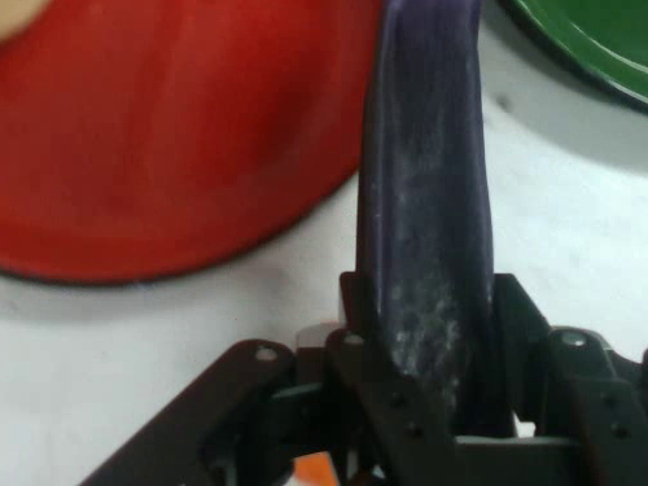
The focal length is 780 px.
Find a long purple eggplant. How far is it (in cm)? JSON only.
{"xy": [424, 246], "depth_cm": 17.4}
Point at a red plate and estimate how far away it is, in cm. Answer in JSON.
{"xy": [171, 115], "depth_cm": 32.6}
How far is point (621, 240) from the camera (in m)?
0.314
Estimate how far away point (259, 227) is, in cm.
29.2
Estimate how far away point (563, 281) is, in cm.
30.9
